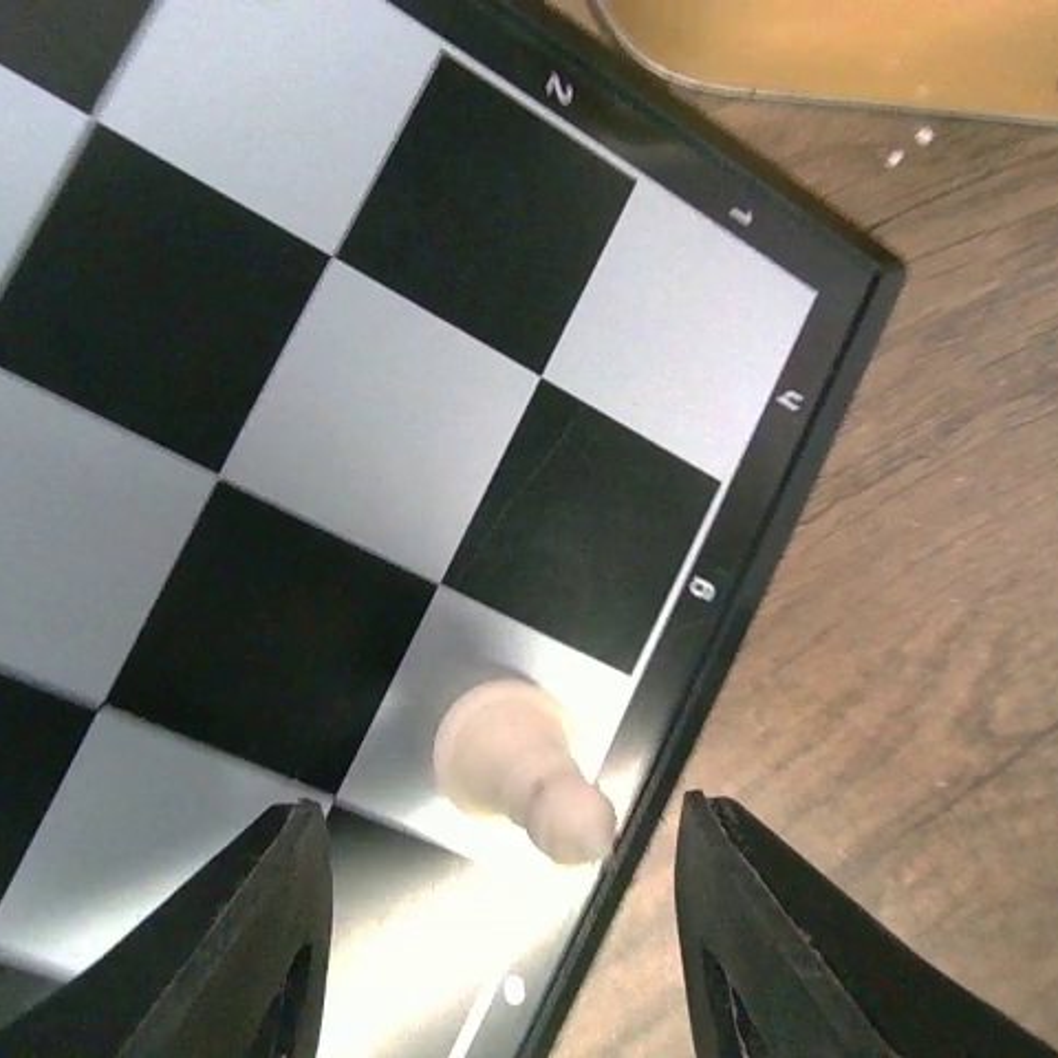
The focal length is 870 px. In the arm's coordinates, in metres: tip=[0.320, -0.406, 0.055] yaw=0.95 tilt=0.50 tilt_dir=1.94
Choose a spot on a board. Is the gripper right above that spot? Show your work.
Board: at (283, 373)
Where the gripper would land: (498, 842)
Offset right in the picture ≈ -0.022 m
Offset up in the picture ≈ 0.055 m
Picture right, in the arm's axes = (cos(yaw), sin(yaw)) = (cos(0.95), sin(0.95)) = (0.582, 0.813)
Picture up, in the arm's axes = (-sin(yaw), cos(yaw)) = (-0.813, 0.582)
Move = offset right * picture right + offset up * picture up = -0.022 * (0.582, 0.813) + 0.055 * (-0.813, 0.582) = (-0.058, 0.014) m
New position = tip + move = (0.320, -0.406) + (-0.058, 0.014) = (0.262, -0.392) m
Length of the move = sqrt((-0.058)^2 + 0.014^2) = 0.060 m
Lined up (within 0.02 m)? 0.060 >= 0.02, so no
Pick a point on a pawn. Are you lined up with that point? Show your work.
Pawn: at (503, 761)
Where the gripper would land: (498, 842)
Offset right in the picture ≈ 0.002 m
Offset up in the picture ≈ 0.008 m
Picture right, in the arm's axes = (cos(yaw), sin(yaw)) = (cos(0.95), sin(0.95)) = (0.582, 0.813)
Picture up, in the arm's axes = (-sin(yaw), cos(yaw)) = (-0.813, 0.582)
Move = offset right * picture right + offset up * picture up = 0.002 * (0.582, 0.813) + 0.008 * (-0.813, 0.582) = (-0.005, 0.006) m
New position = tip + move = (0.320, -0.406) + (-0.005, 0.006) = (0.315, -0.400) m
Length of the move = sqrt((-0.005)^2 + 0.006^2) = 0.008 m
Lined up (within 0.02 m)? 0.008 < 0.02, so yes
